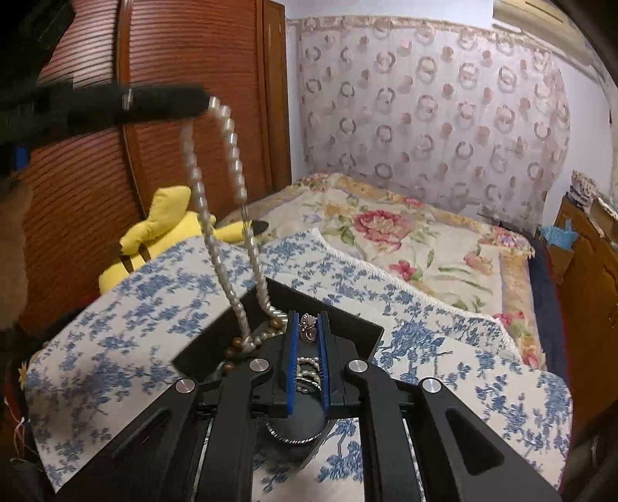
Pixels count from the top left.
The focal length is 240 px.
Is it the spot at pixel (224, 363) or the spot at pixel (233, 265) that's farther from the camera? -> the spot at pixel (233, 265)
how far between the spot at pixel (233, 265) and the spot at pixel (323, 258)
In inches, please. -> roughly 15.3 inches
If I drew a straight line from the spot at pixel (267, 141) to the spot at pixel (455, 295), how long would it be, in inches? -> roughly 44.1 inches
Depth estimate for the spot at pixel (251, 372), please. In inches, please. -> roughly 2.9 inches
